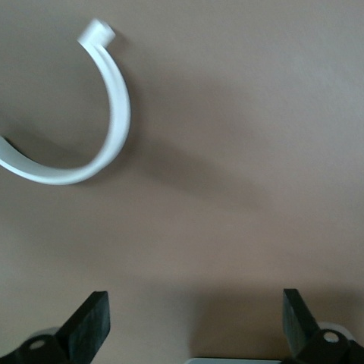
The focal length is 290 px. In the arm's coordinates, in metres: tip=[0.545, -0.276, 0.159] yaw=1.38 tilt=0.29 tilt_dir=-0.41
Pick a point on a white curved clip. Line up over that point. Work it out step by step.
White curved clip: pixel (120, 114)
Where the gripper would land: (216, 186)
Error right in the image ≈ -0.092 m
Error up in the image ≈ 0.079 m
Image right, in the arm's axes = (cos(yaw), sin(yaw)) = (cos(1.38), sin(1.38)) = (0.190, 0.982)
Image up, in the arm's axes = (-sin(yaw), cos(yaw)) = (-0.982, 0.190)
Move = error right * image right + error up * image up = -0.092 * (0.190, 0.982) + 0.079 * (-0.982, 0.190) = (-0.095, -0.075) m
Goal = tip + move = (0.545, -0.276) + (-0.095, -0.075) = (0.450, -0.351) m
Distance to move = sqrt((-0.095)^2 + (-0.075)^2) = 0.121 m
Lined up before the move (within 0.02 m)? 0.121 >= 0.02, so no
